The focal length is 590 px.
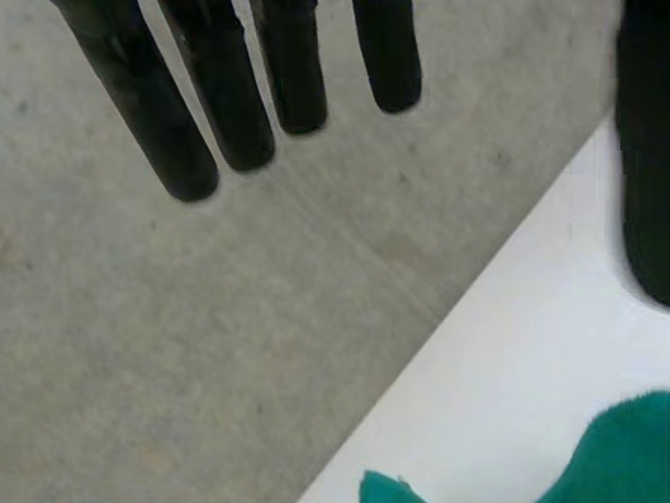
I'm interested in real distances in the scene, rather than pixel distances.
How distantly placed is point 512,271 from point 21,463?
0.542 metres

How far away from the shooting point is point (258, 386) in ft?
2.150

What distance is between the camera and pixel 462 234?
721 millimetres

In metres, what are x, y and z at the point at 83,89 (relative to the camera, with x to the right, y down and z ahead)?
(-0.257, -0.166, 0.624)

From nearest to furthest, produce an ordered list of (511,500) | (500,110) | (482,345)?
(511,500) → (482,345) → (500,110)

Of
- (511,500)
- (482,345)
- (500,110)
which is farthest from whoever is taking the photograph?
(500,110)

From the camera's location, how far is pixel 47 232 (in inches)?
24.11

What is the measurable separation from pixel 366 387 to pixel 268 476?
0.473 ft

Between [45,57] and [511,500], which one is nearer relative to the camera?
[511,500]

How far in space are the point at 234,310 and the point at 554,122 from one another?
47.4cm

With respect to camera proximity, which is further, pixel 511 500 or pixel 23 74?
pixel 23 74

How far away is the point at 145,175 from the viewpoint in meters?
0.636

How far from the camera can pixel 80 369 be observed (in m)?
0.615

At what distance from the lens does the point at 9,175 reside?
0.606m

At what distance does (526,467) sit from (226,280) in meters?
0.371

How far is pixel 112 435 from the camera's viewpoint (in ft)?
2.031

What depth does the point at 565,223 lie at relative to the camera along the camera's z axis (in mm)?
641

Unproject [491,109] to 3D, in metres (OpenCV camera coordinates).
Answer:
(0.199, -0.181, 0.736)

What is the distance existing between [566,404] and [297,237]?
35.3 centimetres

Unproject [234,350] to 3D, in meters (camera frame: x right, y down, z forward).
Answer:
(-0.108, 0.107, 0.651)

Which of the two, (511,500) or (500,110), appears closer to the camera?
(511,500)

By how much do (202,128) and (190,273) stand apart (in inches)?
6.21

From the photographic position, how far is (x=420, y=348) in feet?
2.293
